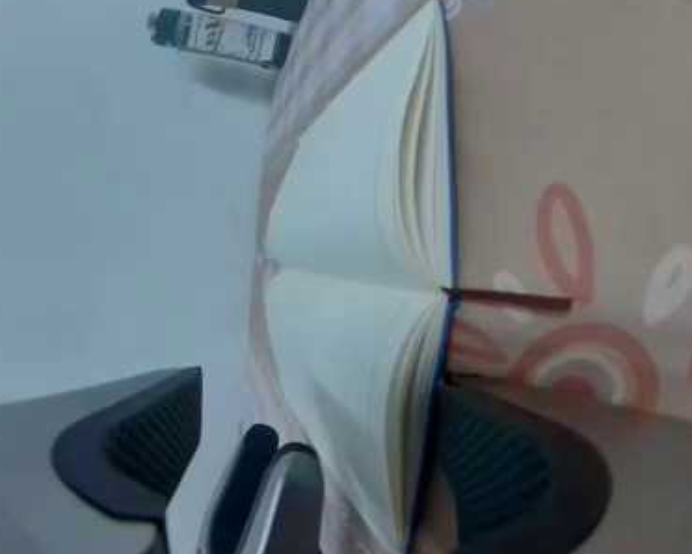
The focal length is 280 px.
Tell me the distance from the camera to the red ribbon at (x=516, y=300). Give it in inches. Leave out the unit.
3.2

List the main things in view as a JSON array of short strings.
["book", "ribbon bookmark", "small bottle", "patterned cloth", "gripper fingers"]

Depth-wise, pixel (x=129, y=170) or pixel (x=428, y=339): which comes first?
pixel (x=428, y=339)

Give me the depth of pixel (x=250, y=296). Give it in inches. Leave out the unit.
21.7

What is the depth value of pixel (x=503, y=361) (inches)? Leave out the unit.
3.3

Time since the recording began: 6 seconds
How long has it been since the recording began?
6 seconds

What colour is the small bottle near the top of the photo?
Dark green, with a pale label

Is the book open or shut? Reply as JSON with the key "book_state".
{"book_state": "open"}

